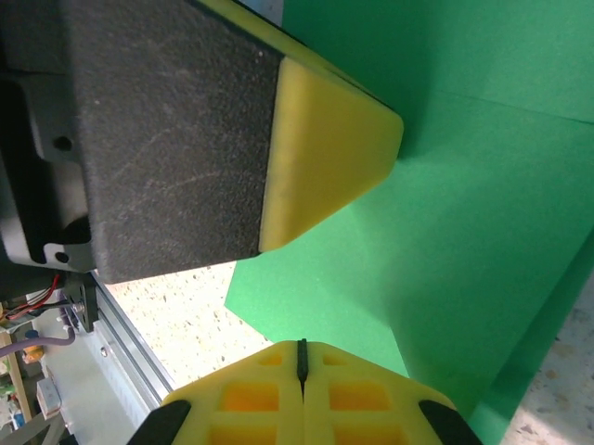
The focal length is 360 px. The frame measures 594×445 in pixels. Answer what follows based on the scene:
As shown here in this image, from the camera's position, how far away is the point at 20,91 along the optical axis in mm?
67

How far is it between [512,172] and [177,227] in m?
0.07

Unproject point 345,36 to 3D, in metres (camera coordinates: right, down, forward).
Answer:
(0.013, -0.051, 0.098)

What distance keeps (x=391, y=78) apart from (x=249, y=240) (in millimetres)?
57

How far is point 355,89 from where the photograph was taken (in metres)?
0.07

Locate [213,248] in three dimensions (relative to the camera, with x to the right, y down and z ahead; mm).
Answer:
(-16, 4, 69)

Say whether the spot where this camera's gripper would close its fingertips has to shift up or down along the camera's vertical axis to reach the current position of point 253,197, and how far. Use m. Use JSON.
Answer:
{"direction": "up", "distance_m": 0.040}

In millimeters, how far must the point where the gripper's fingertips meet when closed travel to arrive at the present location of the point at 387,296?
32

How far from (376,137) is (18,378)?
2539mm

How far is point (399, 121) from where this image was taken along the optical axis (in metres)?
0.08

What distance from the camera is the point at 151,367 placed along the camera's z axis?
0.908ft

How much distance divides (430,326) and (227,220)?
66 mm

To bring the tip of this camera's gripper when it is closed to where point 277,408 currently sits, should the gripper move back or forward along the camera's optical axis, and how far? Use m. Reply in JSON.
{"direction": "back", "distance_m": 0.032}

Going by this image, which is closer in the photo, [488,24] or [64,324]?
[488,24]

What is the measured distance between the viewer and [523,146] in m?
0.07

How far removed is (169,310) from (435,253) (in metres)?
0.18

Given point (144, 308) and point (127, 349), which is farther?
point (127, 349)

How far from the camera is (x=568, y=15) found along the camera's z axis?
0.07m

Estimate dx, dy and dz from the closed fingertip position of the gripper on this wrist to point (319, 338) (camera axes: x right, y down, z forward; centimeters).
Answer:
(0.6, 0.7, 4.0)

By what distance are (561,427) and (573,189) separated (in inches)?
2.15

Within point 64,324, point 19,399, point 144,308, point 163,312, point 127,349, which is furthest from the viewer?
point 19,399

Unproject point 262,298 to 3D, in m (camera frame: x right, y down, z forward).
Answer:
(-0.015, 0.030, 0.153)

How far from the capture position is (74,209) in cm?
7.9

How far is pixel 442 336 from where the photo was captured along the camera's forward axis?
0.10 m

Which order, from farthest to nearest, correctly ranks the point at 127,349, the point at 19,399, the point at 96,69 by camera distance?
1. the point at 19,399
2. the point at 127,349
3. the point at 96,69

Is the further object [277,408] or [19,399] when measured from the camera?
[19,399]

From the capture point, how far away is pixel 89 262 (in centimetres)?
7.8
